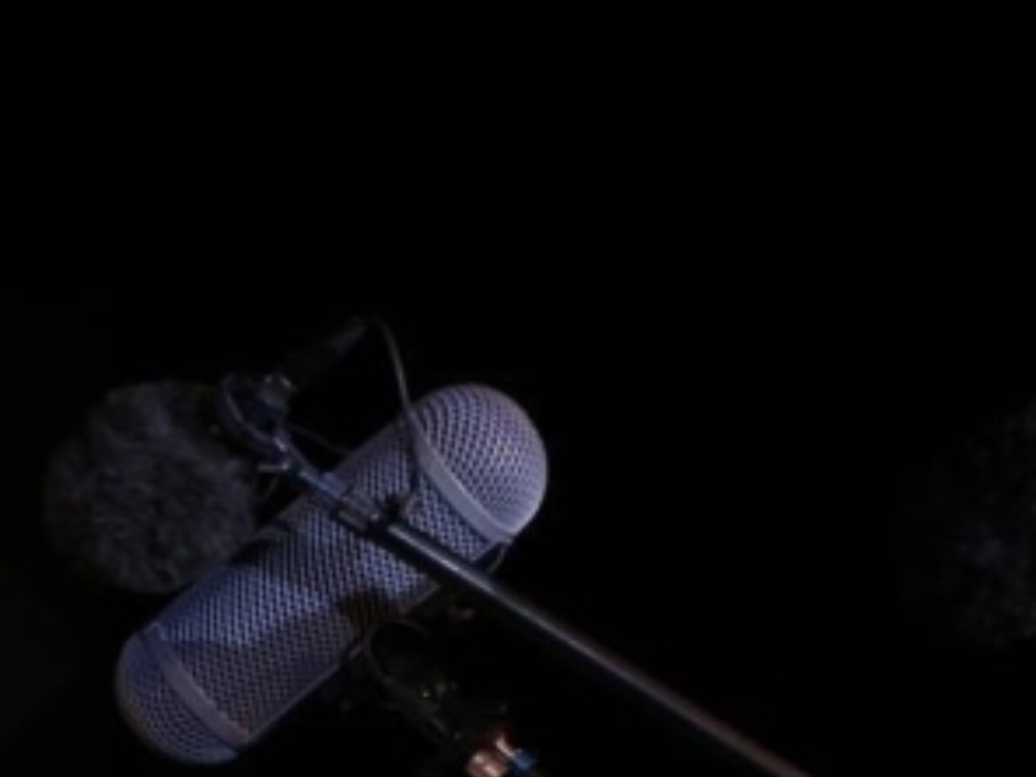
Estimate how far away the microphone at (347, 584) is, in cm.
509.1
